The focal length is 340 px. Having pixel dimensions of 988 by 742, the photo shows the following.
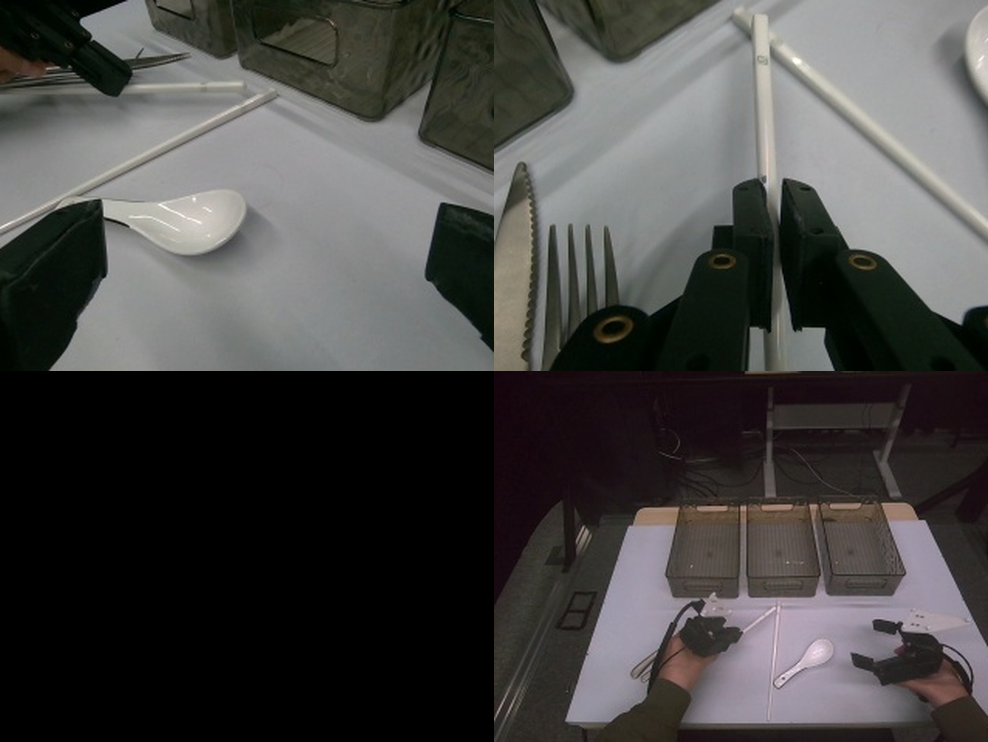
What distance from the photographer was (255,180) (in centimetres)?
21.2

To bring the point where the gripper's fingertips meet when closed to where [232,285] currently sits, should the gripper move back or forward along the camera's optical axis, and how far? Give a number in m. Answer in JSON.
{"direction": "forward", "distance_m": 0.053}

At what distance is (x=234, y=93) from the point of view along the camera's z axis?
0.28 m

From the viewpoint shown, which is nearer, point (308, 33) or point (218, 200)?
point (218, 200)

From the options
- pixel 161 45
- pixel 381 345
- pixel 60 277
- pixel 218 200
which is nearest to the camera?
pixel 60 277

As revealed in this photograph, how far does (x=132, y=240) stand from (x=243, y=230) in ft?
0.22

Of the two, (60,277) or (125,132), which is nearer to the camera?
(60,277)

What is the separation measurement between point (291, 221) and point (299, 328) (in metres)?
0.06

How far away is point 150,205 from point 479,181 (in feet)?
0.60

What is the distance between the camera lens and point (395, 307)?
147 millimetres

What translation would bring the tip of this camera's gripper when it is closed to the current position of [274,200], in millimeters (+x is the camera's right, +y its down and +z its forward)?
(12, 2, 86)

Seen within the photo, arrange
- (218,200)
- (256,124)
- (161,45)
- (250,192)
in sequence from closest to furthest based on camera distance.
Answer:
(218,200) < (250,192) < (256,124) < (161,45)

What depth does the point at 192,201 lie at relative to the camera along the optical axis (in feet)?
0.62

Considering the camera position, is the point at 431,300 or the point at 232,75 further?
the point at 232,75

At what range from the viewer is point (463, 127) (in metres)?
0.19

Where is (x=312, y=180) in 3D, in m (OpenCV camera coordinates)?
(0.039, -0.003, 0.205)

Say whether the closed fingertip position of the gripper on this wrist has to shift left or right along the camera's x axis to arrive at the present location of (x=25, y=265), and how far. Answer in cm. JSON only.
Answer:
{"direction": "left", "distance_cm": 4.1}

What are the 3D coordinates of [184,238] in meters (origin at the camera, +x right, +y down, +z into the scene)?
(-0.033, 0.028, 0.176)

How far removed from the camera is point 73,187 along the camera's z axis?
0.23 meters

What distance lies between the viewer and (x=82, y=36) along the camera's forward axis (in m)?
0.26

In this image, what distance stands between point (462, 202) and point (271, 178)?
10.3 centimetres

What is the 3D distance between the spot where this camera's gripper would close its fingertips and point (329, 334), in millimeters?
71

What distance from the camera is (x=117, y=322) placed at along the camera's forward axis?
16.0cm

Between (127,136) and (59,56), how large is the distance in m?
0.08

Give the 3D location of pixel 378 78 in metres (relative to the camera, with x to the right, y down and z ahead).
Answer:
(0.082, -0.067, 0.213)

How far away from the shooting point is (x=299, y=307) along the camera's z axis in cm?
15.3

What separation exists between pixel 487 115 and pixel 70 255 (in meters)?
0.20
